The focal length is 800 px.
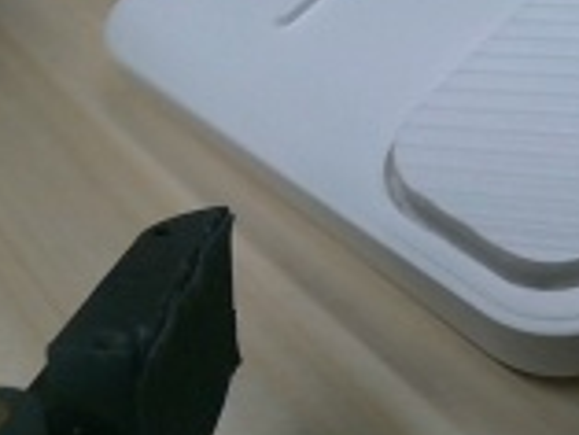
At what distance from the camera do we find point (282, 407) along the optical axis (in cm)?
12.4

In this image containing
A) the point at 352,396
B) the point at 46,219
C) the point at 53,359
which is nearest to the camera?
the point at 53,359

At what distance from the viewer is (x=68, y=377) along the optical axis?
0.229 feet

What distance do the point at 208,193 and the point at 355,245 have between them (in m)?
0.034

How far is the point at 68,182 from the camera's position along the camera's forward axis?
0.532 feet

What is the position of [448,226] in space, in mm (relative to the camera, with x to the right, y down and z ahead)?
(24, 1, 118)

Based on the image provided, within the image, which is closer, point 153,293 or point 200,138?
point 153,293

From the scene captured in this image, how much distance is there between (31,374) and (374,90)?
0.244 ft

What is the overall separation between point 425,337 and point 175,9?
0.084 m

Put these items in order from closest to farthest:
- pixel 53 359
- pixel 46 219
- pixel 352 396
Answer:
pixel 53 359 < pixel 352 396 < pixel 46 219

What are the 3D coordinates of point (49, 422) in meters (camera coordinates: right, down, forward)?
(-0.020, 0.017, 0.070)

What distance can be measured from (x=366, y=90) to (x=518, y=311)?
0.162ft

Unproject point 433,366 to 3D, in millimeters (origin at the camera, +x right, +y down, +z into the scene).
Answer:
(22, 23, 120)

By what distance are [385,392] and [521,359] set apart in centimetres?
2.1

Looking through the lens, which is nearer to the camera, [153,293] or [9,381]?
[153,293]

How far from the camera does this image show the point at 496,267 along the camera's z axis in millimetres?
113

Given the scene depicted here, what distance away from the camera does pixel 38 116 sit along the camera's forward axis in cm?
17.5

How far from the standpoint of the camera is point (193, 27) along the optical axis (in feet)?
0.520

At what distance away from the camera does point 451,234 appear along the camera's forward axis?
11.8 cm

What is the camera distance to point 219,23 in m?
0.157

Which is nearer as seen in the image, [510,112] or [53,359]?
[53,359]

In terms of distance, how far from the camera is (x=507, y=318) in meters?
0.108
